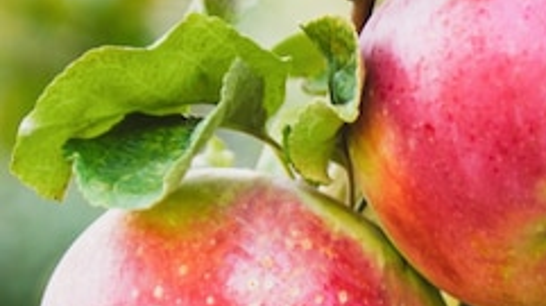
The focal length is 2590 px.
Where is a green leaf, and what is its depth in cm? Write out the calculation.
Location: (139, 94)
Opposite edges: (14, 148), (259, 46)
Span in pixels = sqrt((259 - 14)^2 + (148 - 46)^2) = 265 px
Physical span ≈ 4.8 cm
Distance = focal length * physical span / span in pixels = 2590 * 4.8 / 265 = 46.9 cm
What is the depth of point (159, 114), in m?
0.47
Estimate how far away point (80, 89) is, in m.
0.46
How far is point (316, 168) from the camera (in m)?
0.48
